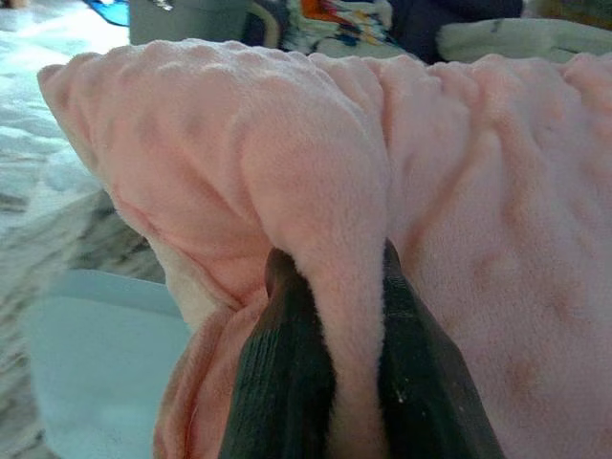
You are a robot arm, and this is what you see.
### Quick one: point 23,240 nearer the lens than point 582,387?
Nope.

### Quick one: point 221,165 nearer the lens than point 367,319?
Nope.

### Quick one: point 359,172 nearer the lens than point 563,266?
Yep.

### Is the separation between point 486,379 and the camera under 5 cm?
Nope.

